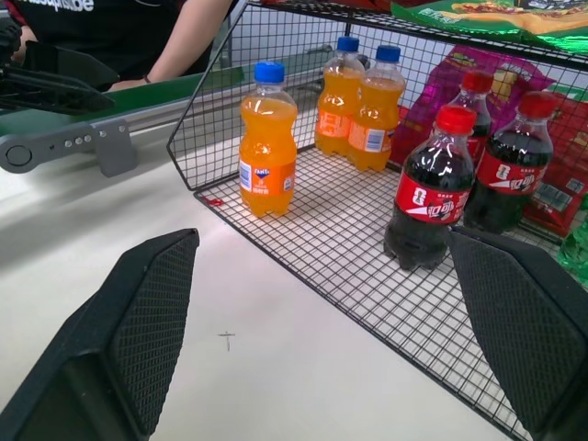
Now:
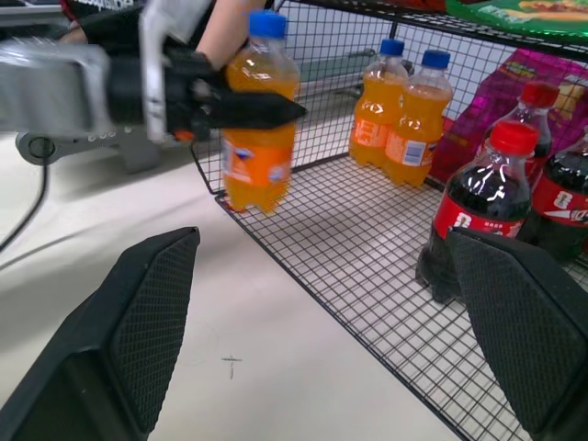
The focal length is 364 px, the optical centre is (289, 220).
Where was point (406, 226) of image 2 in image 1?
[372, 207]
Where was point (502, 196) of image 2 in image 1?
[450, 170]
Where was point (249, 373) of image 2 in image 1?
[244, 344]
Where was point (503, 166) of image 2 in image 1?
[449, 145]
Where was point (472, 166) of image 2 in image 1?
[424, 146]
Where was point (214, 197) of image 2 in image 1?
[193, 193]
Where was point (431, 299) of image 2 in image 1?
[399, 268]
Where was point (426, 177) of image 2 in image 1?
[387, 162]
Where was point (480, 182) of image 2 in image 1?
[431, 160]
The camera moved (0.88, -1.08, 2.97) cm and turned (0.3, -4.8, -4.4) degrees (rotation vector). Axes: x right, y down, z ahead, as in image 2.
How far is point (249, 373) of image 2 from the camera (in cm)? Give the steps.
Match in image 1: (244, 344)
Lens distortion: small
Without the rotation = (244, 344) rotated by (-0.3, 4.8, 4.4) degrees = (265, 343)
Parallax in y = 343 - 373 = -30 px
Pixels from centre = 343 - 220 = 123 px
Depth = (focal length * move down - pixels from centre * move ahead) / parallax = (364 * (-1.08) - 123 * 2.97) / (-30) = (-393.12 - 365.31) / (-30) = -758.43 / (-30) = 25.3 cm
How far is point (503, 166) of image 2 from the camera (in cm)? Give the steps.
Match in image 1: (449, 145)
Lens distortion: small
Without the rotation = (449, 145) rotated by (-0.3, 4.8, 4.4) degrees = (492, 158)
Parallax in x = 492 - 503 = -11 px
Pixels from centre = 492 - 289 = 203 px
Depth = (focal length * move right - pixels from centre * move ahead) / parallax = (364 * 0.88 - 203 * 2.97) / (-11) = (320.32 - 602.91) / (-11) = -282.59 / (-11) = 25.7 cm
